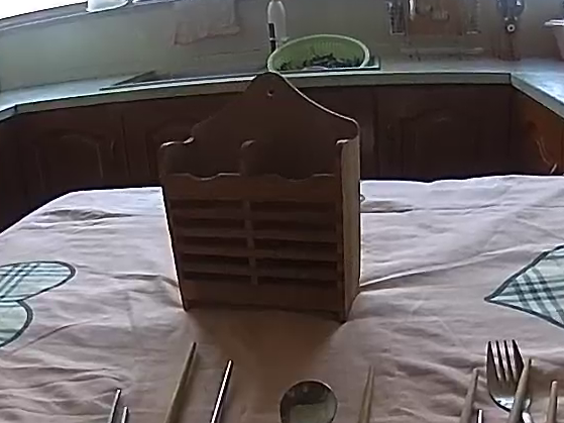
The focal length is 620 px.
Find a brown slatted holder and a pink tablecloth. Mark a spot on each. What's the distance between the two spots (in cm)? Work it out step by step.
Brown slatted holder: at (264, 237), depth ≈ 47.5 cm
Pink tablecloth: at (466, 273), depth ≈ 53.3 cm
Offset across the image ≈ 18.0 cm
Depth offset = 53.3 - 47.5 = 5.8 cm
Total distance = √(offset across the image² + depth offset²) = √(18.0² + 5.8²) = 18.9 cm
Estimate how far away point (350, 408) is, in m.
0.374
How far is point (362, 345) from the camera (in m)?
0.442
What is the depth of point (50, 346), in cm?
46.8
